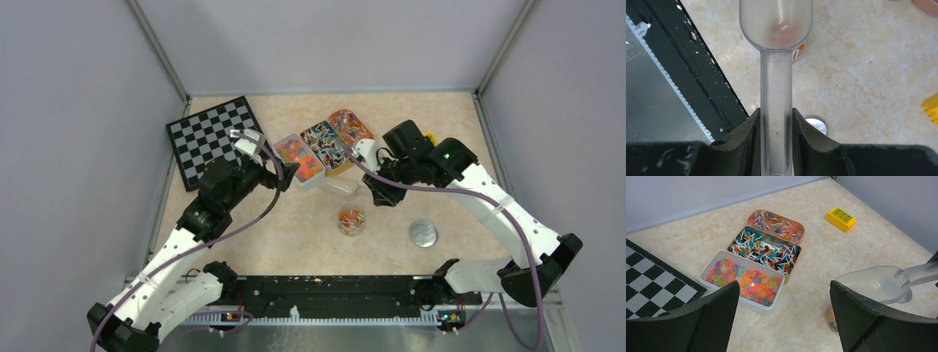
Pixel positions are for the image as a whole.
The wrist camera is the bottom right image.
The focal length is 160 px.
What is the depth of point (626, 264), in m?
0.402
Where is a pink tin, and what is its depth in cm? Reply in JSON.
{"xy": [776, 225], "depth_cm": 53.1}
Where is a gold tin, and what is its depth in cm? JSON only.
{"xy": [765, 251], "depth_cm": 49.4}
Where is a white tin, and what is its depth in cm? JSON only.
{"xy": [743, 280], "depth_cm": 42.5}
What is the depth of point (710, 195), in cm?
57.0
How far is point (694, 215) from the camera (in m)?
0.565
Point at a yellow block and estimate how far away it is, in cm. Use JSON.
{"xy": [841, 214], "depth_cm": 61.1}
